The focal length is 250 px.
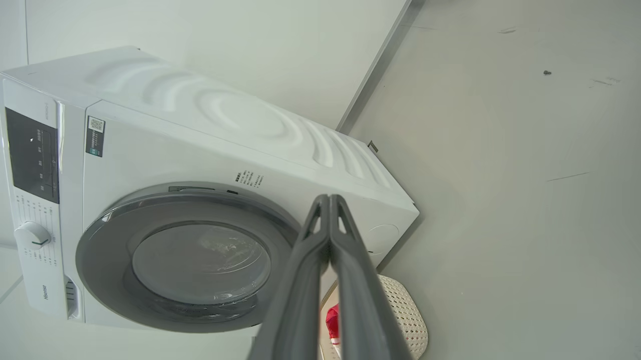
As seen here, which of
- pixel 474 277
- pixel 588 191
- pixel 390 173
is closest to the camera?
pixel 588 191

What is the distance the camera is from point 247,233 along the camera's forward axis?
0.52 meters

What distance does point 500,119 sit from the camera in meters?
0.51

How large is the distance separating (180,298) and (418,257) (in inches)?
24.14

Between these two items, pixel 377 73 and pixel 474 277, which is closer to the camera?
pixel 474 277

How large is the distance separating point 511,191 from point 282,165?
434mm

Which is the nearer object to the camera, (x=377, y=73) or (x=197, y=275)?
(x=197, y=275)

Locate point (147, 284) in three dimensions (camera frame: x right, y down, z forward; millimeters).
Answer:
(-404, 200, 568)

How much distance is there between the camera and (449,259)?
51.6cm

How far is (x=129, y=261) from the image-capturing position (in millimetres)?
499

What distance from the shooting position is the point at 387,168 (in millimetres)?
812

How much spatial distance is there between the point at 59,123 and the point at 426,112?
81.6cm

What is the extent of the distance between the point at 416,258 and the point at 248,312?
17.98 inches

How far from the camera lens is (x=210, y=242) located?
22.14 inches

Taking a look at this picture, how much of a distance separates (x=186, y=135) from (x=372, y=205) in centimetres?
38.8

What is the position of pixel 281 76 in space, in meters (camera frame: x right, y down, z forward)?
(-0.134, -0.448, 0.881)

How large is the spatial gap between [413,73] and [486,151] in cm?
46.0

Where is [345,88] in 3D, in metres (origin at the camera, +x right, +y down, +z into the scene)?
(0.105, -0.437, 0.951)

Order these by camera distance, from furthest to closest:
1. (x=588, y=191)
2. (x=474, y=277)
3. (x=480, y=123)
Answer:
(x=480, y=123) → (x=474, y=277) → (x=588, y=191)

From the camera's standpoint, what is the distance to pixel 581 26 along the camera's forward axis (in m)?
0.41

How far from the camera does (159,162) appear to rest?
0.41 m

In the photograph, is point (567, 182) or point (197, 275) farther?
point (197, 275)

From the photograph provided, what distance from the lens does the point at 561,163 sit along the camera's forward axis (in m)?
0.39
